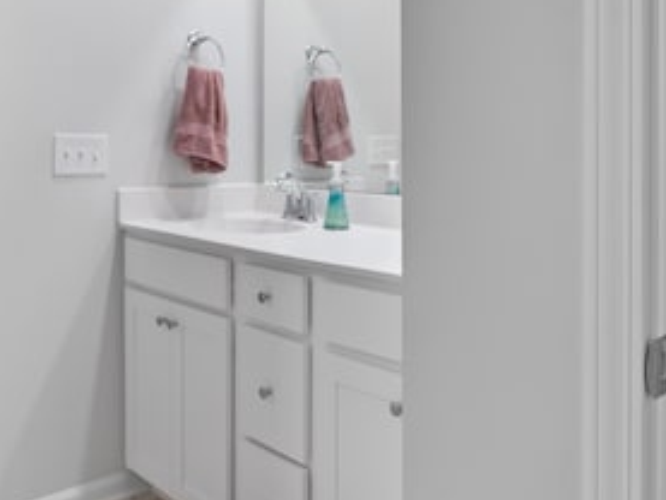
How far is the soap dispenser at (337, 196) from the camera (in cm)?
219.5
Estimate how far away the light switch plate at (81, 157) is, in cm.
220.1
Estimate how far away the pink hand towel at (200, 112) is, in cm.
239.8
